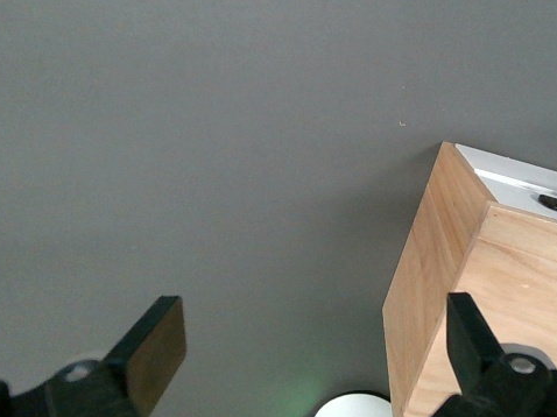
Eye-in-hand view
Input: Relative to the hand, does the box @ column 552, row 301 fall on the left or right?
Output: Right.
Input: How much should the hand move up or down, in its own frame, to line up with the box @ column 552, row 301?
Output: Down: 87 millimeters.
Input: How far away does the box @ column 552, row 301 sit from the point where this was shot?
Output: 391 millimeters.
